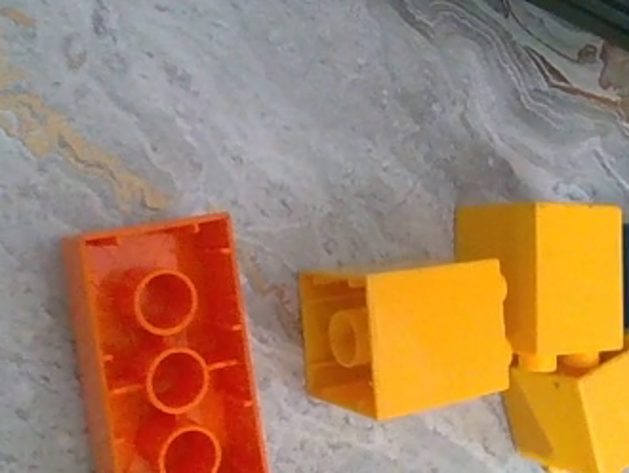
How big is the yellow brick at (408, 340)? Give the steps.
Actual size ≈ 4.8 cm
Edges: (306, 348), (504, 334)
Apparent size = √((504 - 306)² + (348 - 334)²) = 198 px
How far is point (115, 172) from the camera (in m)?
0.167
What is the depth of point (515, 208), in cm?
19.2
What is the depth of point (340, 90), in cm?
19.7
